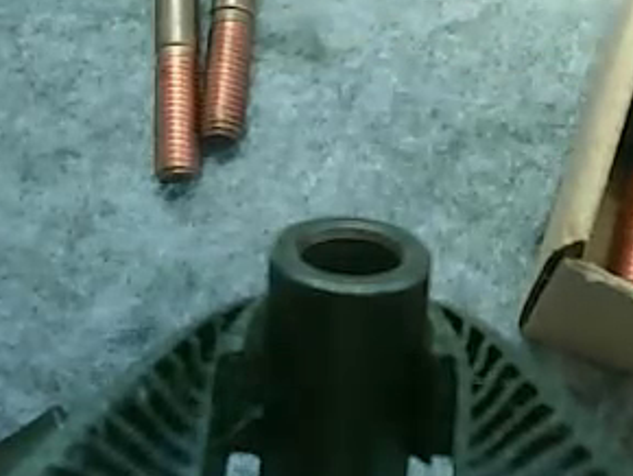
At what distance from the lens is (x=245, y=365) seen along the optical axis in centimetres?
11.4

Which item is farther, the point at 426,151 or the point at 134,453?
the point at 426,151

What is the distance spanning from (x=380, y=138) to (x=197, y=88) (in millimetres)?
41

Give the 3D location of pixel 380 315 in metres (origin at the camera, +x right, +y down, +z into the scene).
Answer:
(0.007, 0.008, 0.109)

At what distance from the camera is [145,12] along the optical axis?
22.5 cm

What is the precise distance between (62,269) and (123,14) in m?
0.061

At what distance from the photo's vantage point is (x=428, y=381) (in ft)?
0.375

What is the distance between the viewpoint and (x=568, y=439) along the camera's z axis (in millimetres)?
95

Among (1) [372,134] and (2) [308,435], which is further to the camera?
(1) [372,134]

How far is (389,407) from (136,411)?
0.029 m

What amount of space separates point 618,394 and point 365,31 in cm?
9.6

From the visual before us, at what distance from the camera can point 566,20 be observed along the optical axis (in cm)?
22.1

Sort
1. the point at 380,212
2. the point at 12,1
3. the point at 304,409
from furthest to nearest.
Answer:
the point at 12,1
the point at 380,212
the point at 304,409

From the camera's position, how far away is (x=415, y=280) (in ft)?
0.364

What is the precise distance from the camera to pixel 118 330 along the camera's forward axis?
19.9cm

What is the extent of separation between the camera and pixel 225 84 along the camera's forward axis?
8.26 inches

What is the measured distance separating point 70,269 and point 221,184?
0.034 m

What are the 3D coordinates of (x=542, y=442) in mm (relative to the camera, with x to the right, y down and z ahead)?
(22, 20, 96)

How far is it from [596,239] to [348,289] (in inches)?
4.20

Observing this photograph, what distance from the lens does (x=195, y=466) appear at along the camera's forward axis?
9.5 centimetres

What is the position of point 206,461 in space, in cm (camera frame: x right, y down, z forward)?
(-1.0, 2.1, 9.6)

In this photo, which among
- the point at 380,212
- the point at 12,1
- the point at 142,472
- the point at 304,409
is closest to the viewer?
the point at 142,472
